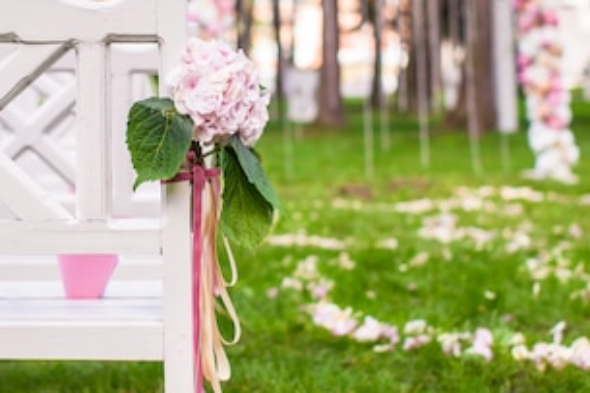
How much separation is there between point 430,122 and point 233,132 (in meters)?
19.5

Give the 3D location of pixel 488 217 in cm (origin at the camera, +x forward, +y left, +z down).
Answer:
(783, -126, 13)

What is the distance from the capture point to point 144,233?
2219 millimetres

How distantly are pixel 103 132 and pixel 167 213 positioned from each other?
195 millimetres

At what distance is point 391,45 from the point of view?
28.4 m

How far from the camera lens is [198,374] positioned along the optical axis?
232 cm

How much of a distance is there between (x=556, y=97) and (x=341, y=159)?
2.97 meters

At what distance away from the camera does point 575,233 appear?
6889 mm

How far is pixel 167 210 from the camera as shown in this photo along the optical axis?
7.27ft

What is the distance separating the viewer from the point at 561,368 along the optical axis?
12.1 ft

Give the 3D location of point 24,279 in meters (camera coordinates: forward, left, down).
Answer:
(2.58, 0.59, 0.18)

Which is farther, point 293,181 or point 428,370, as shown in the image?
point 293,181

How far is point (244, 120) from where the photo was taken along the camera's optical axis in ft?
7.28

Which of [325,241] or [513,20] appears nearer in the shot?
[325,241]

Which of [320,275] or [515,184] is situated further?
[515,184]

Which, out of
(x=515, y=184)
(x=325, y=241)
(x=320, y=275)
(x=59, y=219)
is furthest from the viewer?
(x=515, y=184)

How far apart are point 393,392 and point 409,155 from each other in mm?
10690

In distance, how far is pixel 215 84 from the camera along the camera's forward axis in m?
2.14

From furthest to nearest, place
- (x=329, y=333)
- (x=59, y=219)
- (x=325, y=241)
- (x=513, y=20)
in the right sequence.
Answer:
(x=513, y=20)
(x=325, y=241)
(x=329, y=333)
(x=59, y=219)

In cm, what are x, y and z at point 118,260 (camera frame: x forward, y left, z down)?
(282, 42, 15)

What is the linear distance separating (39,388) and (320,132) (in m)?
15.1

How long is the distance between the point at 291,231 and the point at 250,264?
4.64ft

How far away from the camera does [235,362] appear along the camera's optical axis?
3960mm
